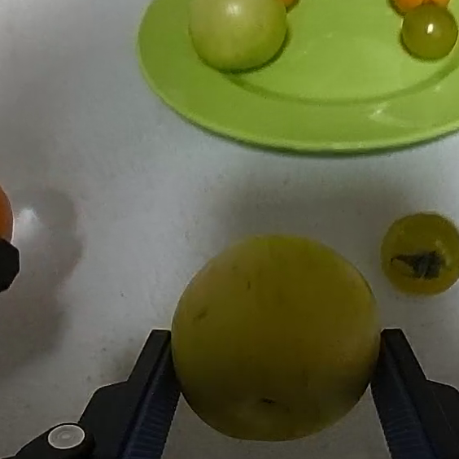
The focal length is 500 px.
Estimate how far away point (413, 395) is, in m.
0.09
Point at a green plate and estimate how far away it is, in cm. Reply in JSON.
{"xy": [343, 88], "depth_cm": 23.5}
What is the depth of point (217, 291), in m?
0.10
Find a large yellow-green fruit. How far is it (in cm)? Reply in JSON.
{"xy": [275, 327], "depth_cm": 9.5}
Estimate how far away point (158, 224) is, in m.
0.21
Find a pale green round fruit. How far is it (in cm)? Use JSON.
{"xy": [234, 15], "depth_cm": 22.4}
